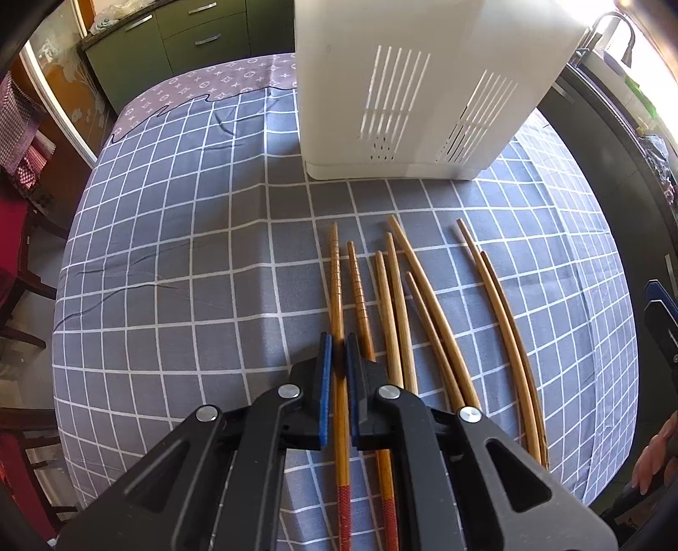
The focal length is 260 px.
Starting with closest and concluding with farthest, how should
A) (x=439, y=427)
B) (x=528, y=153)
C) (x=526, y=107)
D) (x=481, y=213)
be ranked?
(x=439, y=427), (x=526, y=107), (x=481, y=213), (x=528, y=153)

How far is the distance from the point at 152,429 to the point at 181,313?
75 mm

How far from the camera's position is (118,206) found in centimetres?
14.7

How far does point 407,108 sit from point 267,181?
0.321 feet

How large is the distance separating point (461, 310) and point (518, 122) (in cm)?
12.3

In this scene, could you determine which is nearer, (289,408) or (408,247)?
(289,408)

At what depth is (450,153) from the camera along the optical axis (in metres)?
0.140

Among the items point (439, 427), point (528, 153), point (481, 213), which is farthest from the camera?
point (528, 153)

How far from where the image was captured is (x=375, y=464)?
0.110 meters

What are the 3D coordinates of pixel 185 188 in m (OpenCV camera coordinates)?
(-0.106, -0.062, 0.154)

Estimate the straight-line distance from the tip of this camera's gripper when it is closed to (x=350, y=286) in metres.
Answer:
0.032

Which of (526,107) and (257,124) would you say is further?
(257,124)

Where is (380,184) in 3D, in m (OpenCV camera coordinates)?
(0.029, -0.061, 0.163)

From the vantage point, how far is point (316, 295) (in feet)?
0.448

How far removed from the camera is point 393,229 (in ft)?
0.499

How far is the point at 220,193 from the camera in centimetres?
15.4

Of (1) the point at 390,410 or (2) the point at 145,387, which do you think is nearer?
(1) the point at 390,410

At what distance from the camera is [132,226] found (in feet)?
0.466

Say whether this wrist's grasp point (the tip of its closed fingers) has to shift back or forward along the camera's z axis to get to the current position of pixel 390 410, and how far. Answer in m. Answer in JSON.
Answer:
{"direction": "back", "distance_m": 0.058}

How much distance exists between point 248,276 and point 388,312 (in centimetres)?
7.8

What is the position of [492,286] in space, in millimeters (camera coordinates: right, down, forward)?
(97, 6, 142)

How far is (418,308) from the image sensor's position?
13.7 cm

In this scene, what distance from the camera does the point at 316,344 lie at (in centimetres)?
12.9

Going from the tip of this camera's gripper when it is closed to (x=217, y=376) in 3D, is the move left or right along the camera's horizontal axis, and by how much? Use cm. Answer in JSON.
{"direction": "left", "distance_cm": 6.2}

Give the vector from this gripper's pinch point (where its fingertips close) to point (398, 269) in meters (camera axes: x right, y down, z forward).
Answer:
(0.034, -0.039, 0.012)

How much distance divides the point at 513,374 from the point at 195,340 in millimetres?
190
